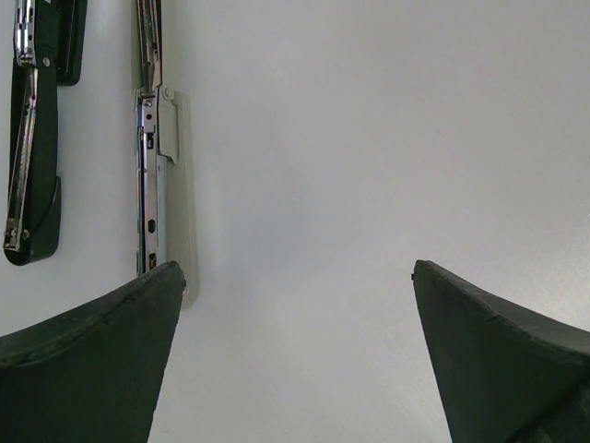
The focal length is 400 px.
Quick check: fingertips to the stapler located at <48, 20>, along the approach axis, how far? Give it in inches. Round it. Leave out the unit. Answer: 8
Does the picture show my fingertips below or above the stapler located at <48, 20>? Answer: below
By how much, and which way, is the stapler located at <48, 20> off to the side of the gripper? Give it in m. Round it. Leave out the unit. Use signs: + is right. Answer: -0.17
